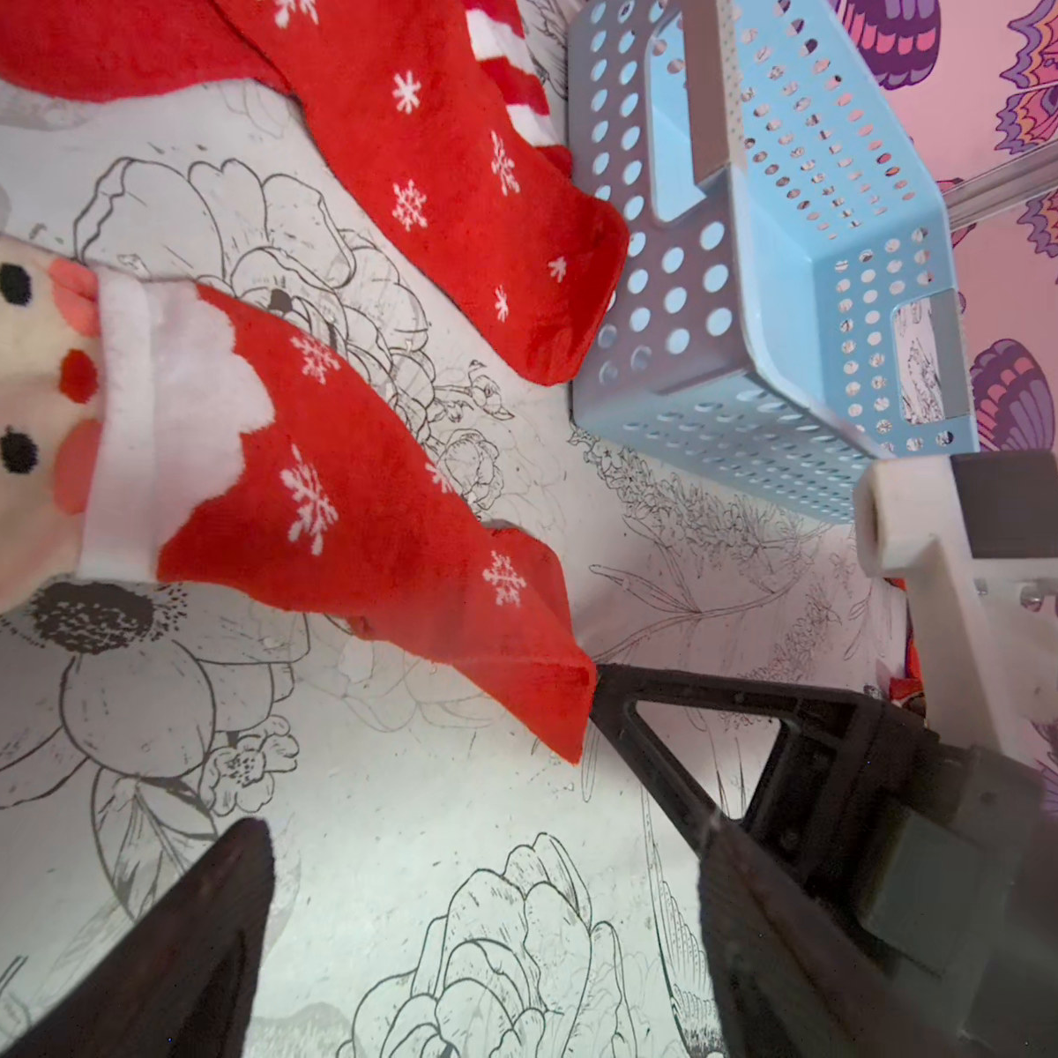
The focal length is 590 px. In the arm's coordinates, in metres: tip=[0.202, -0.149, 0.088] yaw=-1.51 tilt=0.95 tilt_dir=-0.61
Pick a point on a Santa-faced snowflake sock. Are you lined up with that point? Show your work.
Santa-faced snowflake sock: pixel (63, 416)
Going straight down, the gripper lands at: (285, 780)
Offset right in the image ≈ -0.058 m
Offset up in the image ≈ 0.077 m
Image right, in the arm's axes = (cos(yaw), sin(yaw)) = (cos(-1.51), sin(-1.51)) = (0.061, -0.998)
Image up, in the arm's axes = (-sin(yaw), cos(yaw)) = (0.998, 0.061)
Move = offset right * image right + offset up * image up = -0.058 * (0.061, -0.998) + 0.077 * (0.998, 0.061) = (0.073, 0.063) m
New position = tip + move = (0.202, -0.149) + (0.073, 0.063) = (0.275, -0.086) m
Distance to move = sqrt(0.073^2 + 0.063^2) = 0.096 m
Lined up (within 0.02 m)? 0.096 >= 0.02, so no
